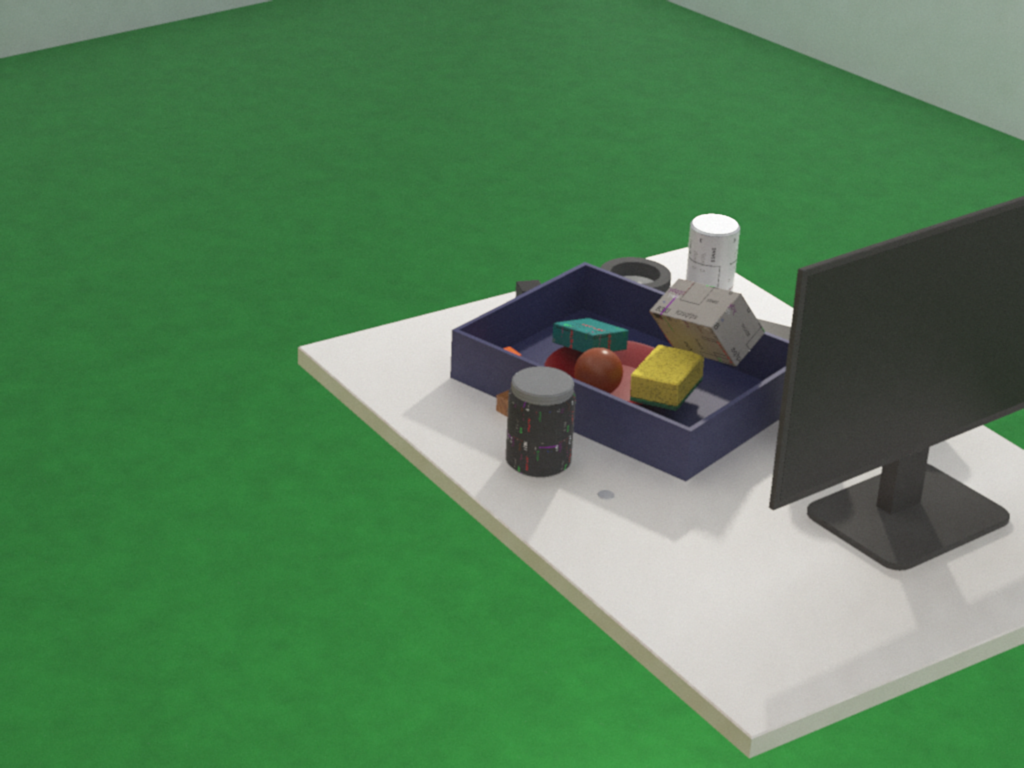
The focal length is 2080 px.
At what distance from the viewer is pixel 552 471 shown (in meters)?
2.655

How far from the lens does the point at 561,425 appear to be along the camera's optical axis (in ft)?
8.620

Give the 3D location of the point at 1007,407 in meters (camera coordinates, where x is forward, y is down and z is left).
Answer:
(2.645, 0.030, -0.631)

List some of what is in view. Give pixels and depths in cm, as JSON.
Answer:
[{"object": "sponge", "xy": [666, 377], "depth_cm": 277.0}, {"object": "monitor", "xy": [902, 382], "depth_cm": 248.1}]

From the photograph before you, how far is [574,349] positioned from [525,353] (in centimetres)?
9.3

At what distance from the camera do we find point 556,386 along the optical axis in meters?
2.624

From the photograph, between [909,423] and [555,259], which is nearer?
[909,423]

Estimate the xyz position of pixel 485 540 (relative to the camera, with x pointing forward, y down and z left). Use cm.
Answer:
(399.2, 30.1, 5.1)

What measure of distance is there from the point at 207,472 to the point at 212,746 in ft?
2.837

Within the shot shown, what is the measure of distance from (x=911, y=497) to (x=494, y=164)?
313.2cm

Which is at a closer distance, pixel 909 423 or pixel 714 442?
pixel 909 423

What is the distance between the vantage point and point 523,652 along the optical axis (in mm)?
3682

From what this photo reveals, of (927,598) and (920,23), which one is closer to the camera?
(927,598)

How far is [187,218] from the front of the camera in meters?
5.219

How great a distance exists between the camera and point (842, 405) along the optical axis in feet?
7.957

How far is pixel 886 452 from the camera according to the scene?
8.270 feet

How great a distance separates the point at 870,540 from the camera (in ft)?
8.359

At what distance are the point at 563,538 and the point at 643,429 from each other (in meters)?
0.222
